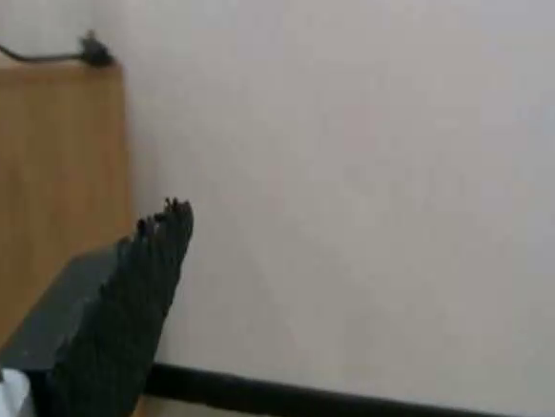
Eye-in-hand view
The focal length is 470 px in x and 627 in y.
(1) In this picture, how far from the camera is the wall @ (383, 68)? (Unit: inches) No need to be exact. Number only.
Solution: 26
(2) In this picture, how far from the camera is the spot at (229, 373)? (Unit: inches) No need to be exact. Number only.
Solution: 32
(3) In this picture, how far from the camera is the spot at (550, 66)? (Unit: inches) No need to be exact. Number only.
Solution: 23
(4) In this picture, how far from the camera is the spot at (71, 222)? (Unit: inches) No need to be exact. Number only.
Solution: 24
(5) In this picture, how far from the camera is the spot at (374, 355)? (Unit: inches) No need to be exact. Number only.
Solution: 29
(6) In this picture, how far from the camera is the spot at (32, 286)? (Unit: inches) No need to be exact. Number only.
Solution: 21
